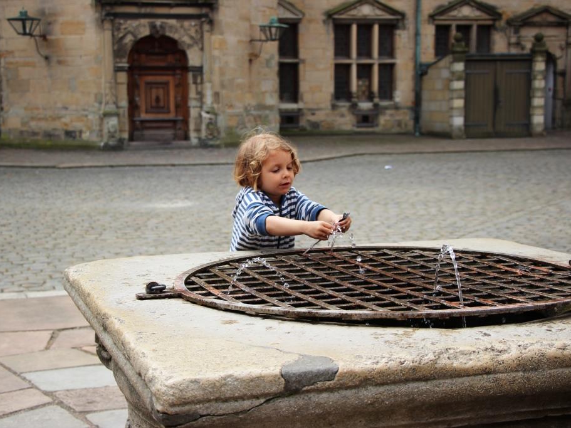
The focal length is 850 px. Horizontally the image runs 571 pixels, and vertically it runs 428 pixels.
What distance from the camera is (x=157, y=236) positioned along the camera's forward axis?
894 cm

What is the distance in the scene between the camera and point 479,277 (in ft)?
11.6

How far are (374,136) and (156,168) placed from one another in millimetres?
10623

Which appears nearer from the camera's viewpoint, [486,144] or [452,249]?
[452,249]

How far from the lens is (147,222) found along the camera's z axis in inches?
393

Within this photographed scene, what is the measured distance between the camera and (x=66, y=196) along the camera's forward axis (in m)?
12.6

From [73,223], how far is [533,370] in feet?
26.5

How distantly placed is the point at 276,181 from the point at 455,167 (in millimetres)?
12725

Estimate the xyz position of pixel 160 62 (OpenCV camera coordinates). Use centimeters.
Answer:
(-317, -383, 2162)

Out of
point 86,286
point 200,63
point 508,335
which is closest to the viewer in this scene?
point 508,335

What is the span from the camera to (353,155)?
19.3 meters

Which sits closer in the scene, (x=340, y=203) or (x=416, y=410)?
(x=416, y=410)

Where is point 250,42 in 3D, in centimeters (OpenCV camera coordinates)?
(-91, -443, 2205)

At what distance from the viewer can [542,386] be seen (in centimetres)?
252

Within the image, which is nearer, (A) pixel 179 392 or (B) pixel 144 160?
(A) pixel 179 392

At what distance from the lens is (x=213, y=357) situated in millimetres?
2420

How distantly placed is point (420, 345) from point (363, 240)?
594cm

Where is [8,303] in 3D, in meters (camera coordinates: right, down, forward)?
(-1.87, 0.61, 5.78)

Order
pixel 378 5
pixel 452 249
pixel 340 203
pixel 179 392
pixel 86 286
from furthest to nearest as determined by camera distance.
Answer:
pixel 378 5 → pixel 340 203 → pixel 452 249 → pixel 86 286 → pixel 179 392

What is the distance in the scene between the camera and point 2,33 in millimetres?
21357

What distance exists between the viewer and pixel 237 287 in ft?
11.1

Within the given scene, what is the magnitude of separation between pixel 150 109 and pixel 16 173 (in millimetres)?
6356

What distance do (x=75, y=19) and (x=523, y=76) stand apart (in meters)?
12.3
